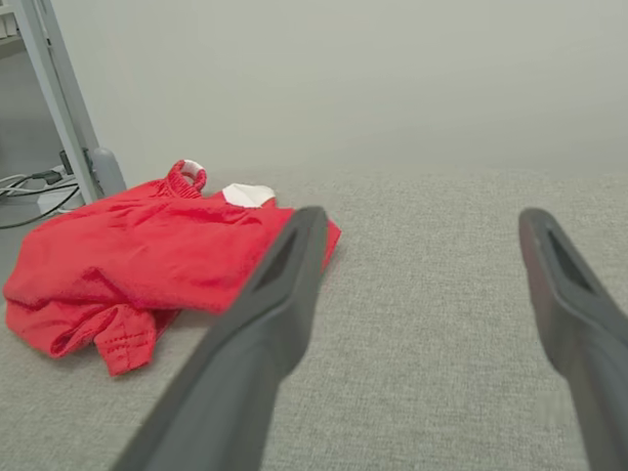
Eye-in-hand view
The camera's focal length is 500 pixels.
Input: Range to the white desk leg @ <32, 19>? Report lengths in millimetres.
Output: about 946 millimetres
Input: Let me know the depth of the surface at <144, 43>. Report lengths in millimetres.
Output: about 827 millimetres
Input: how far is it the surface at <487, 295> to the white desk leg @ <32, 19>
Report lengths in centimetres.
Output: about 96.8 centimetres
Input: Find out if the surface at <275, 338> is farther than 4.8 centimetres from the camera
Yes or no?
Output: yes
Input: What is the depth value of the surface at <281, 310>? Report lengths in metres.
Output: about 0.083 metres
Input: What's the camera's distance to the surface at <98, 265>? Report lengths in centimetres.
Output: about 31.4 centimetres
